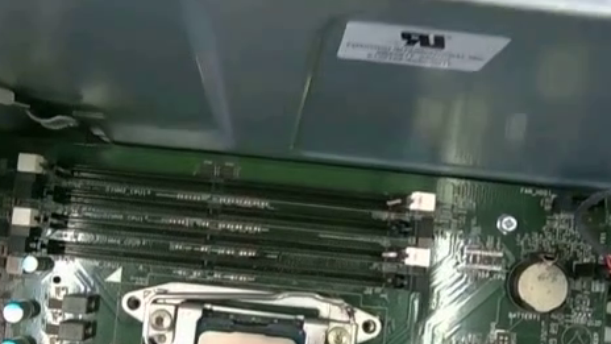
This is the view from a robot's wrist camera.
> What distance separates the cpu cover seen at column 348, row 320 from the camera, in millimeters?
205 mm
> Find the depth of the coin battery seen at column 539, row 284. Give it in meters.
0.204 m
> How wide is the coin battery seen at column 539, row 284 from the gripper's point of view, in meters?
0.024 m
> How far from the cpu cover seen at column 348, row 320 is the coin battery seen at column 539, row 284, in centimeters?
7.7 cm
